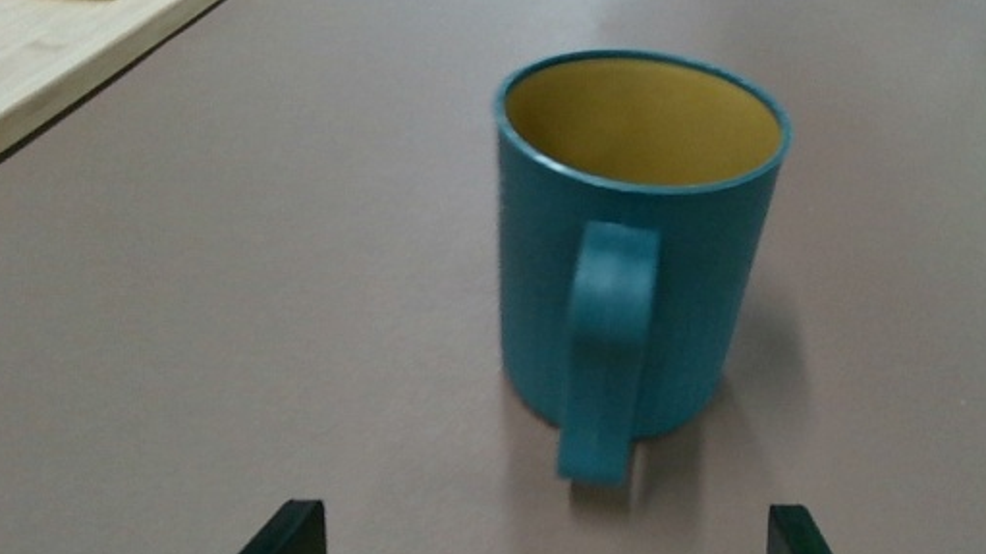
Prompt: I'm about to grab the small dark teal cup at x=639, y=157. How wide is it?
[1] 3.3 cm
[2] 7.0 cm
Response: [2] 7.0 cm

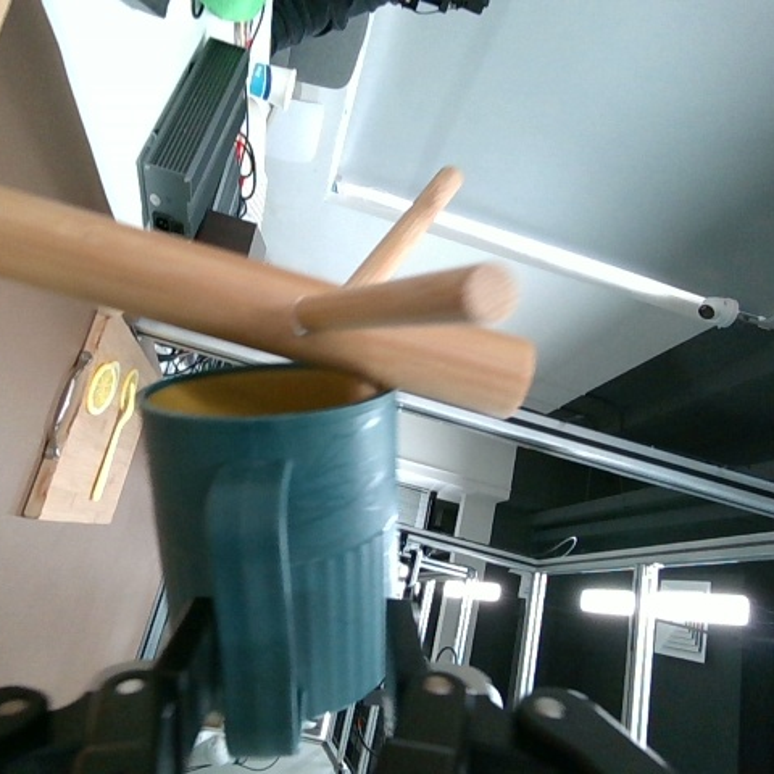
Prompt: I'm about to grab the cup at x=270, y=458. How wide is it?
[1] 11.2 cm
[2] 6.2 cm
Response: [2] 6.2 cm

